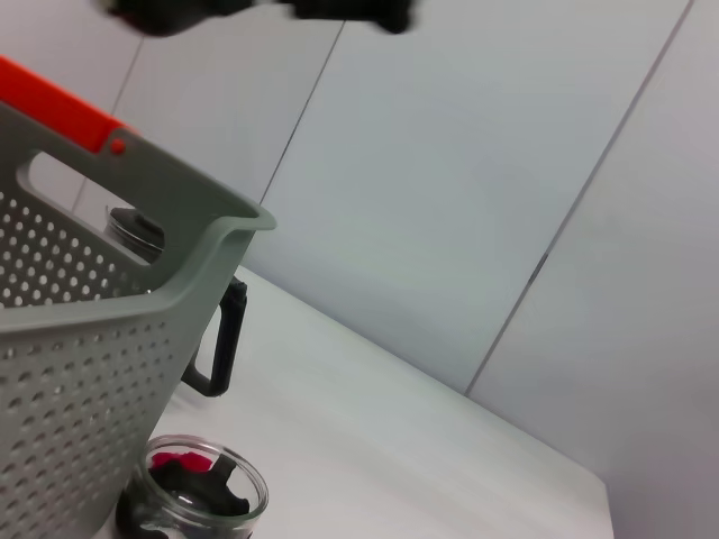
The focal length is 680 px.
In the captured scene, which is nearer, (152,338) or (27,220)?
(152,338)

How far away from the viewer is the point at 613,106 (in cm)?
82.5

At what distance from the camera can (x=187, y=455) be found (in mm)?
411

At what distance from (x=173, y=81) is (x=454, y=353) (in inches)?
21.60

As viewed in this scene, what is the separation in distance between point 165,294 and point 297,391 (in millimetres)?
405

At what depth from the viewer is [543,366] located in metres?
0.877

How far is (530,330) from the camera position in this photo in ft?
2.881

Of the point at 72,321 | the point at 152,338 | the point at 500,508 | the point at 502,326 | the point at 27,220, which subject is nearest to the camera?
the point at 72,321

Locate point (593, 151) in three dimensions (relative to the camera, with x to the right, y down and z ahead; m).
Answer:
(0.293, -0.150, 0.837)

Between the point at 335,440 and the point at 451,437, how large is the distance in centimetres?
18.8

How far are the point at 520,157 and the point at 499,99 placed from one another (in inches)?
3.06

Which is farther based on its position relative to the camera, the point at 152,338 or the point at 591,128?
the point at 591,128

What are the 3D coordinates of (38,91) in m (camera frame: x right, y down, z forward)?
(-0.184, -0.108, 0.406)

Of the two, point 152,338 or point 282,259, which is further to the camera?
point 282,259

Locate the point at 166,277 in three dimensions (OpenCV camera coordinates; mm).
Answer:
(-102, 2, 380)

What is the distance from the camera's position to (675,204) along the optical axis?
2.685 ft

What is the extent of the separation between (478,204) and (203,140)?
398 millimetres

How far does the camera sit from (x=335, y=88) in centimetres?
91.8

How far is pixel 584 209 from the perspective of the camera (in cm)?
84.8

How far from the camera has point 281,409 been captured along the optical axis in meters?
0.611

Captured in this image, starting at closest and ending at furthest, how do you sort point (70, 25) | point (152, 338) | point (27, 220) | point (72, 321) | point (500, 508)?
1. point (72, 321)
2. point (152, 338)
3. point (27, 220)
4. point (500, 508)
5. point (70, 25)

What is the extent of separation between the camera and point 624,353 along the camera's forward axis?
847mm

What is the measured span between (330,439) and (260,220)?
0.332m
